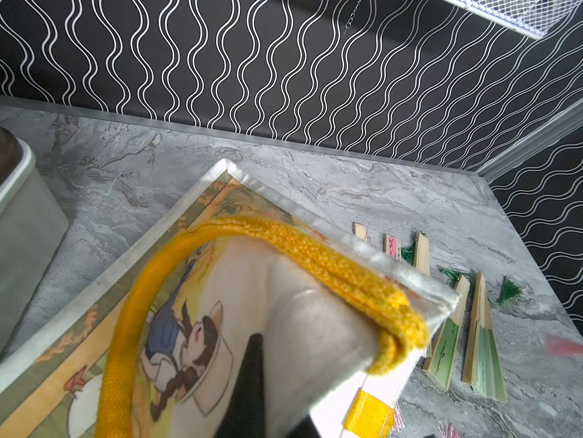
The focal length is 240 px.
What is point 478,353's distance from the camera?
1.428 ft

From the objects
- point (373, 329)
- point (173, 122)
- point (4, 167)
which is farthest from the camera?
point (173, 122)

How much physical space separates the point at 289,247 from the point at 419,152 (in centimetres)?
66.6

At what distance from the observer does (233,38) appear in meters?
0.356

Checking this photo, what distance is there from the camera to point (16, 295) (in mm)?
222

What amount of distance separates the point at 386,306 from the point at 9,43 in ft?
1.794

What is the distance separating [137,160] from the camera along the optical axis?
14.48 inches

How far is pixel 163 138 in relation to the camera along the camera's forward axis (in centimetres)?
40.2

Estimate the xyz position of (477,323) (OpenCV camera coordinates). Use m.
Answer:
(0.318, 0.168, 0.462)

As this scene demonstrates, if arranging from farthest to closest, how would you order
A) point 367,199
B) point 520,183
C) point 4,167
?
1. point 520,183
2. point 367,199
3. point 4,167

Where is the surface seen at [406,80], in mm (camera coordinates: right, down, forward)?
(217, -248, 476)

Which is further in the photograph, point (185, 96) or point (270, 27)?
point (185, 96)

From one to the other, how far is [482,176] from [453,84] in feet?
1.266

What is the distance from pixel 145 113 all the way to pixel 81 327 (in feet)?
1.164

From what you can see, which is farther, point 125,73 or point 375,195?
point 375,195

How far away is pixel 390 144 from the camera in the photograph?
0.614 m

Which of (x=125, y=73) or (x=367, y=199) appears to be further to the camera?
(x=367, y=199)

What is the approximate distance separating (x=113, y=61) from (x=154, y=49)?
6.9cm

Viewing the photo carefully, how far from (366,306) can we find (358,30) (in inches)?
17.23

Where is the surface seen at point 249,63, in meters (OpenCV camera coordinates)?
(-0.072, -0.243, 0.392)

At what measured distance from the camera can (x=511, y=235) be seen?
64.7 centimetres

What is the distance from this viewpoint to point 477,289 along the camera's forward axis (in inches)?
19.91

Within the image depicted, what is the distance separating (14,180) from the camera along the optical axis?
181 millimetres
